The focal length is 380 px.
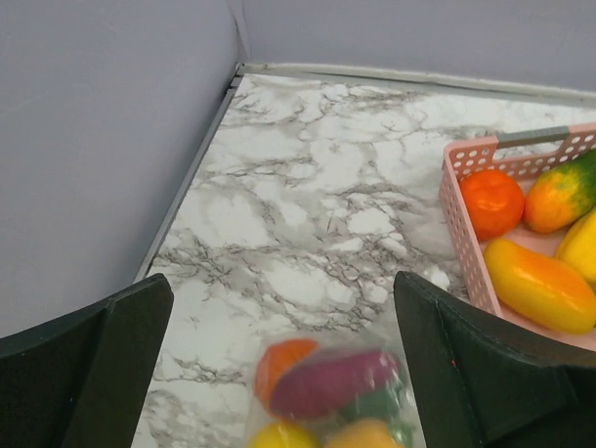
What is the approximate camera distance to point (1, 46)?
1.044 feet

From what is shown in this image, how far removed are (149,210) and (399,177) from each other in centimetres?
34.9

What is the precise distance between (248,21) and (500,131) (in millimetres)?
433

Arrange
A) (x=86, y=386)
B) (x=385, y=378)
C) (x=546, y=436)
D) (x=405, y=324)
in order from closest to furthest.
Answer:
(x=546, y=436) → (x=86, y=386) → (x=405, y=324) → (x=385, y=378)

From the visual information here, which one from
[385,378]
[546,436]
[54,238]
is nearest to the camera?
[546,436]

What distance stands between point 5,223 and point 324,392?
1.059 feet

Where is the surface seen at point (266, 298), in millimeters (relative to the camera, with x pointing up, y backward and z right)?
(-90, -461, -38)

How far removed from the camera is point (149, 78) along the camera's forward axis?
488mm

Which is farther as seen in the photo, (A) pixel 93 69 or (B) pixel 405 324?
(A) pixel 93 69

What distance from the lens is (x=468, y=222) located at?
1.277ft

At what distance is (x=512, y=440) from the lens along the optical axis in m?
0.069

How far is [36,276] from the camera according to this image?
38.6 cm

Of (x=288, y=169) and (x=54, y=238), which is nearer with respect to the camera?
(x=54, y=238)

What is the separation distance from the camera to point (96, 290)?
1.531ft

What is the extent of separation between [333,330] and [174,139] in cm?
35.4

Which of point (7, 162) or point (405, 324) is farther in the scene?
point (7, 162)

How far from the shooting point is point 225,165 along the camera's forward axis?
0.572m

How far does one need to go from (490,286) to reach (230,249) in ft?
1.009

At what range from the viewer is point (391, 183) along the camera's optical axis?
0.521 metres

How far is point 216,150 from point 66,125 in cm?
22.9

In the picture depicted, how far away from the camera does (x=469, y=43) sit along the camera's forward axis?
563 mm

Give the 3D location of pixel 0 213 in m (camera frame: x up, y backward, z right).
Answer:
(0.009, -0.340, -0.265)

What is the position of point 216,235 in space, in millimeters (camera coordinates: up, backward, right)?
(-15, -514, -109)
